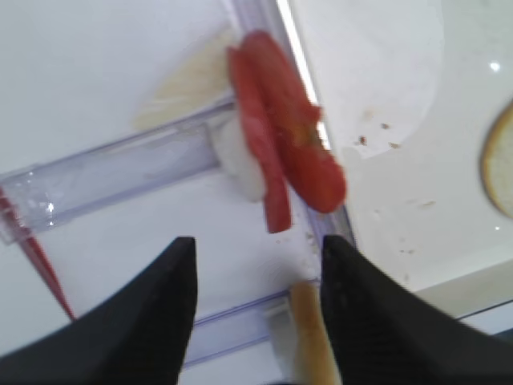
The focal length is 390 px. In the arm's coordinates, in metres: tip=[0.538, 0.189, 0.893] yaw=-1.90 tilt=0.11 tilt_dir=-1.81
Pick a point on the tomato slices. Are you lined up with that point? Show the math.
Tomato slices: at (284, 164)
Going straight down, the gripper lands at: (241, 182)
Error right in the image ≈ 0.020 m
Error up in the image ≈ 0.008 m
Image right, in the arm's axes = (cos(yaw), sin(yaw)) = (cos(-1.90), sin(-1.90)) = (-0.323, -0.946)
Image up, in the arm's axes = (-sin(yaw), cos(yaw)) = (0.946, -0.323)
Move = error right × image right + error up × image up = 0.020 × (-0.323, -0.946) + 0.008 × (0.946, -0.323) = (0.001, -0.022) m
Target = tip + move = (0.538, 0.189) + (0.001, -0.022) = (0.539, 0.167) m
Distance to move = √(0.001² + (-0.022)²) = 0.022 m
Lined up (within 0.02 m)? 0.022 ≥ 0.02, so no
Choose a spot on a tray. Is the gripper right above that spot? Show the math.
Tray: at (377, 104)
Going straight down, the gripper lands at: (241, 182)
Error right in the image ≈ 0.082 m
Error up in the image ≈ 0.026 m
Image right, in the arm's axes = (cos(yaw), sin(yaw)) = (cos(-1.90), sin(-1.90)) = (-0.323, -0.946)
Image up, in the arm's axes = (-sin(yaw), cos(yaw)) = (0.946, -0.323)
Move = error right × image right + error up × image up = 0.082 × (-0.323, -0.946) + 0.026 × (0.946, -0.323) = (-0.002, -0.086) m
Target = tip + move = (0.538, 0.189) + (-0.002, -0.086) = (0.536, 0.103) m
Distance to move = √((-0.002)² + (-0.086)²) = 0.086 m
Lined up (within 0.02 m)? 0.086 ≥ 0.02, so no
